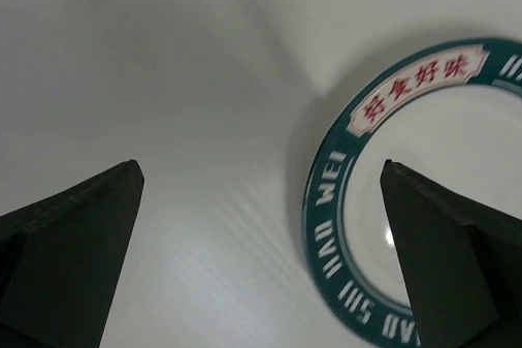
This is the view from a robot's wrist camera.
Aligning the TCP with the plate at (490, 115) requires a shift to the right.
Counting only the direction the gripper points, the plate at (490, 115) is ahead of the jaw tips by 5.9 cm.
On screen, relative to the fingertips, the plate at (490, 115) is higher.
